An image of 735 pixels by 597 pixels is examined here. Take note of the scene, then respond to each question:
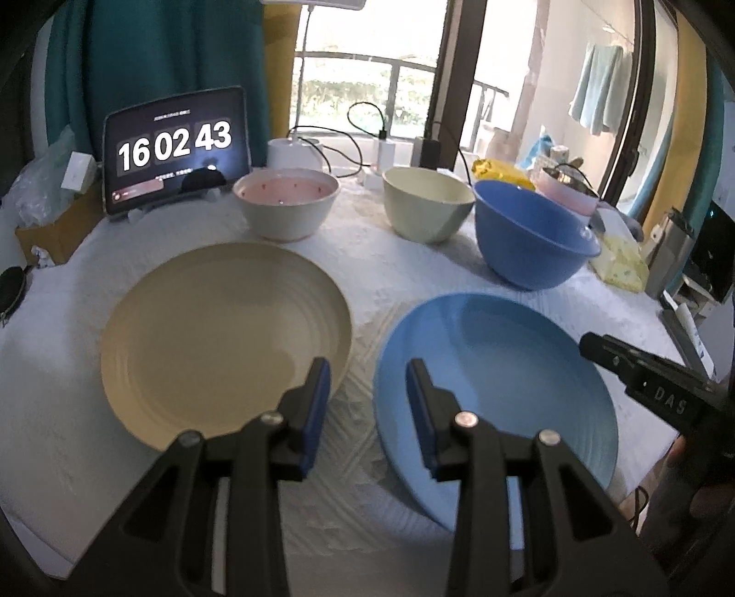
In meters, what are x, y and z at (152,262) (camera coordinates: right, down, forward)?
(-0.230, -0.036, 0.239)

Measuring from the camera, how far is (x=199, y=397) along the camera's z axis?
15.3cm

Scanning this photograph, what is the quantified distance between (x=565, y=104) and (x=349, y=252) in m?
2.708

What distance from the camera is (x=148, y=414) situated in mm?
126

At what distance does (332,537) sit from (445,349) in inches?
5.90

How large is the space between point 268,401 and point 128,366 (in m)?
0.113

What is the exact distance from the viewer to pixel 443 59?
447 millimetres

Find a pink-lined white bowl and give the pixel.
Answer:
(285, 202)

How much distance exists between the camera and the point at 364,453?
5.80 inches

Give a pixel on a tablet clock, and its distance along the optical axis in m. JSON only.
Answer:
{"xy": [174, 147], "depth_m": 0.304}

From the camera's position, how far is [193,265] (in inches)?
8.67

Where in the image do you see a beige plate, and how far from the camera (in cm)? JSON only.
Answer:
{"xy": [220, 340], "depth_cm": 18.9}

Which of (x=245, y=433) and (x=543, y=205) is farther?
(x=543, y=205)

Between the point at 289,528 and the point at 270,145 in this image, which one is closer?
the point at 289,528

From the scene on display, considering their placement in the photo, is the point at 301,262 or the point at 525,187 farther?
the point at 525,187

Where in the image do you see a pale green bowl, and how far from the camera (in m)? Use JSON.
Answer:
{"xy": [426, 202], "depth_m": 0.274}

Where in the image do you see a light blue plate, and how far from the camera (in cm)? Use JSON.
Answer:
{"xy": [496, 391], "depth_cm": 18.5}

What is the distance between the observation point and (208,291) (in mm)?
217

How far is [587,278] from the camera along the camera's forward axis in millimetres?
325

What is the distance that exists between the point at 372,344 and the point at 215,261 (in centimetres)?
15.8

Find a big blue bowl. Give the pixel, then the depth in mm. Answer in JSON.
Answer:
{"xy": [528, 234], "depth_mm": 211}

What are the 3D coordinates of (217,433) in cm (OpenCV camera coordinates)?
(-8.9, 8.3, 13.8)

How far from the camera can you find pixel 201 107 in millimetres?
308
